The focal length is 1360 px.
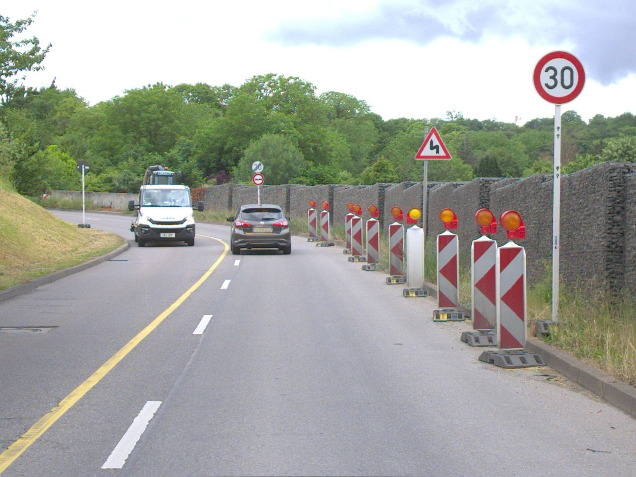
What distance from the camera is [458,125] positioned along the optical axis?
30142 millimetres

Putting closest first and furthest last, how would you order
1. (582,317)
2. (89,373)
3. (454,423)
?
(454,423) < (89,373) < (582,317)

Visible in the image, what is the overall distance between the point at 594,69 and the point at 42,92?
48.2ft

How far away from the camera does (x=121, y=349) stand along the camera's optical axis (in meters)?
15.4

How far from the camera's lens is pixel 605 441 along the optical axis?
31.0ft

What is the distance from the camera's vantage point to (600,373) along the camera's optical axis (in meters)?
12.1

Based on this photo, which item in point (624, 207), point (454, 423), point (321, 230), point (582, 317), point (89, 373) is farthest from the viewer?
point (321, 230)

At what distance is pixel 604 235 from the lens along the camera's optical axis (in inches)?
647

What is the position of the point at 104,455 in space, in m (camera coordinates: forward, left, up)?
(8.93, 1.40, -1.41)

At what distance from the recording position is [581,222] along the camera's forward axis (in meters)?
17.7

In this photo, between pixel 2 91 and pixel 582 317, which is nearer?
pixel 582 317

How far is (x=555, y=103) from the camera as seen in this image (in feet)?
48.9

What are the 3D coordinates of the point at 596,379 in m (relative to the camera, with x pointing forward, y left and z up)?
(11.91, -2.43, -1.22)

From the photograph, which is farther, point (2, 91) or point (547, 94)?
point (2, 91)

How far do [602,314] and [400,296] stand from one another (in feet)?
32.3

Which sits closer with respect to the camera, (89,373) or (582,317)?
(89,373)

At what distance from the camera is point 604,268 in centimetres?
1640

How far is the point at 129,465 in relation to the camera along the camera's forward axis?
836cm

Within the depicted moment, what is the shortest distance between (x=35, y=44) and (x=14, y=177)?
63.2ft

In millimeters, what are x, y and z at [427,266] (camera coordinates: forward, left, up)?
(23873, -1923, -482)

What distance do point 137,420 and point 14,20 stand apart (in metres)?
18.6

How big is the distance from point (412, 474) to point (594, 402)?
3514 millimetres

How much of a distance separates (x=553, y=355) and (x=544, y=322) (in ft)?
4.29
